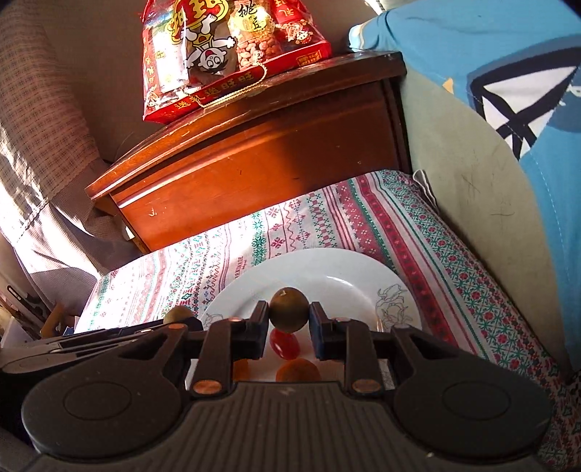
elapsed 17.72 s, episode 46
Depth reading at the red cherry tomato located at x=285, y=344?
Approx. 0.200 m
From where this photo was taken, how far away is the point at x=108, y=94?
Approx. 0.575 m
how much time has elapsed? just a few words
17.72 s
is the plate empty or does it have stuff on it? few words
has stuff on it
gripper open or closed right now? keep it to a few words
closed on a small round item
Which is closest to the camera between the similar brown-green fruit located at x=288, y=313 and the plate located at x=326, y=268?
The similar brown-green fruit
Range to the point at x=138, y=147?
Approx. 0.418 m
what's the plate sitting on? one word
cloth
